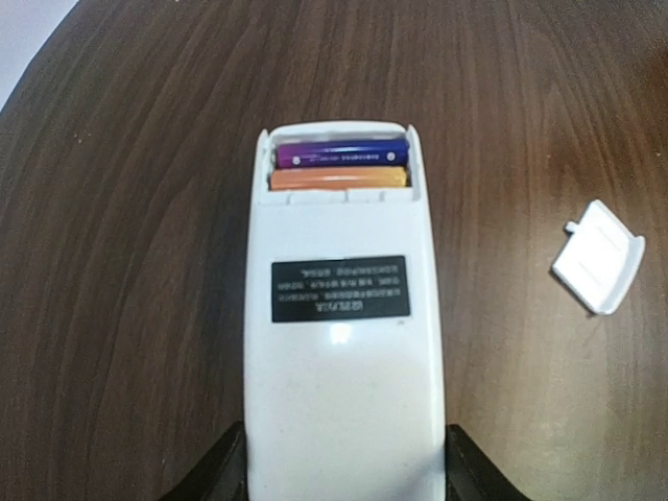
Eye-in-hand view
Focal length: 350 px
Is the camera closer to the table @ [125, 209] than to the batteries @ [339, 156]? No
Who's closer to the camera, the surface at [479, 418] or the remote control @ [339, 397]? That would be the remote control @ [339, 397].
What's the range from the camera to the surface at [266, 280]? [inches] It's about 3.7 inches away.
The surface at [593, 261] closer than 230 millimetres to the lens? Yes
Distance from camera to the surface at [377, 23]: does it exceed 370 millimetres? No
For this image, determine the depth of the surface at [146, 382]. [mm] Approximately 129 millimetres.
